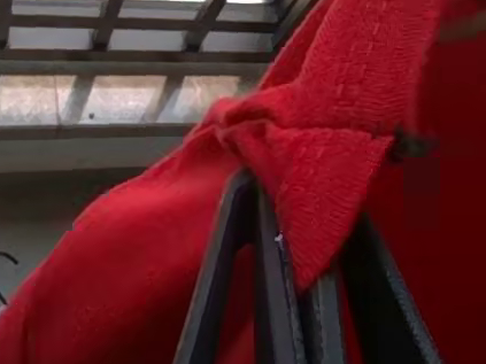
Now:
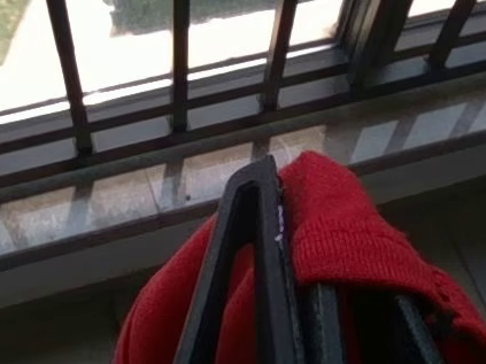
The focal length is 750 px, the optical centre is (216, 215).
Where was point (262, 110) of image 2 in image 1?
[185, 48]
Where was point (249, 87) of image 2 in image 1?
[180, 22]
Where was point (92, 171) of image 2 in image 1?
[0, 65]
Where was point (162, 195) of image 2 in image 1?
[66, 107]
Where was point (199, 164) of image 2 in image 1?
[109, 84]
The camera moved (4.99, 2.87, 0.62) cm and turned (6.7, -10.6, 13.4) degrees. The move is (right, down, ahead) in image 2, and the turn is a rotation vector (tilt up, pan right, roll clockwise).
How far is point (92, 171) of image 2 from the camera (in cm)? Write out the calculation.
Same point in image 1: (0, 65)
Lens distortion: small
Corrected for the turn = (0, 65) rotated by (-6.7, 10.6, -13.4) degrees = (128, 193)
Parallax in x = 128 - 92 = 36 px
Pixels from centre = 128 - 216 = -88 px
Depth = (focal length * move right - pixels from centre * move ahead) / parallax = (750 * 4.99 - (-88) * 0.62) / 36 = (3742.5 - (-54.56)) / 36 = 3797.06 / 36 = 105.5 cm
